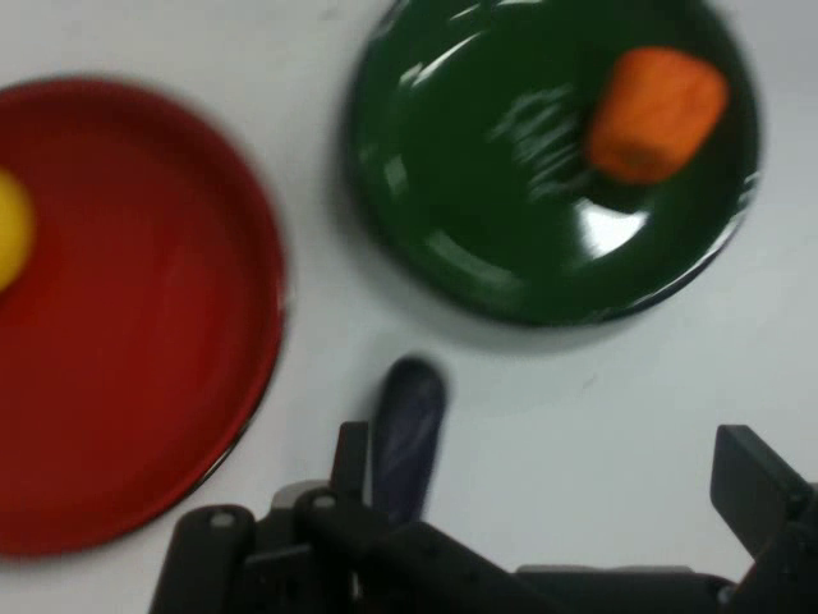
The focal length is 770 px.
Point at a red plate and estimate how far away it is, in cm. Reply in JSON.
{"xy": [128, 320], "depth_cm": 42.1}
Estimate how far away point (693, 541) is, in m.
0.40
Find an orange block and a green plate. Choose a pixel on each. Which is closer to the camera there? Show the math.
Orange block: pixel (656, 113), depth ≈ 39.4 cm
Green plate: pixel (486, 205), depth ≈ 43.6 cm
Depths: 39.4 < 43.6
Answer: orange block
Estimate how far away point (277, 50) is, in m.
0.46
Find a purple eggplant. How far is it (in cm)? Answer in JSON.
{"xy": [408, 430], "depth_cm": 36.7}
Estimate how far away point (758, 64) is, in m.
0.46
